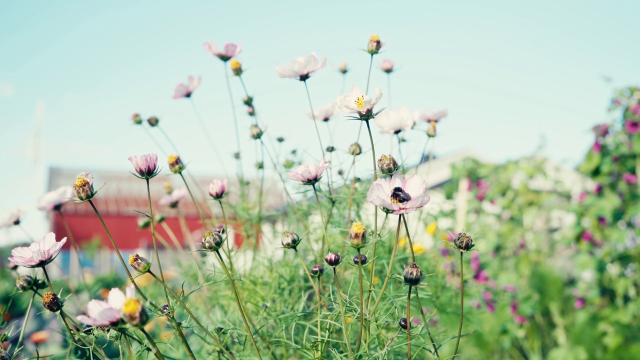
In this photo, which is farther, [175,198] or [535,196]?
[535,196]

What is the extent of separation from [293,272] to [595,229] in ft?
6.37

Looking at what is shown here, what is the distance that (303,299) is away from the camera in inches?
29.0

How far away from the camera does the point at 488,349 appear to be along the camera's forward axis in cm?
242

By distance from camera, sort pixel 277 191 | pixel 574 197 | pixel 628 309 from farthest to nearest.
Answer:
pixel 574 197, pixel 628 309, pixel 277 191

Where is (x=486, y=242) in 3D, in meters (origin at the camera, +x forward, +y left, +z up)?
(2.51, -0.94, -0.36)

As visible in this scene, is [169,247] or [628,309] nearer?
[169,247]

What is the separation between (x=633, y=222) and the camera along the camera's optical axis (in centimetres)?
222

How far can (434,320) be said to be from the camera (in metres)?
1.03

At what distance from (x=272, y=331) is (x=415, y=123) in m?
0.50

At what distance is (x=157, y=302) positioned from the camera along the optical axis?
0.84 metres

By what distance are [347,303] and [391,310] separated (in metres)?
0.07

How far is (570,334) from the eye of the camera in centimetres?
238

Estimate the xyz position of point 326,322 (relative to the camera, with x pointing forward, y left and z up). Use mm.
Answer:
(728, -10, -234)

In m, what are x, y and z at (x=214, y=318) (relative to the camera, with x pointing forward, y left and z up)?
(1.06, 0.25, -0.33)

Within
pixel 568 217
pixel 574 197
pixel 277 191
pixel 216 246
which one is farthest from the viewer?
pixel 568 217

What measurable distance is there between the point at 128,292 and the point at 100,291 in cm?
175

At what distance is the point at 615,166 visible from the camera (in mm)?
2197

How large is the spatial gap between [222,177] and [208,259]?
28.8 ft

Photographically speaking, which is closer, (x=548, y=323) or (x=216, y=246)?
(x=216, y=246)

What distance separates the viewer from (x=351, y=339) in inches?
31.0

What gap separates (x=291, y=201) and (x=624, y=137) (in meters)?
2.01

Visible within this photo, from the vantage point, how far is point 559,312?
2666mm
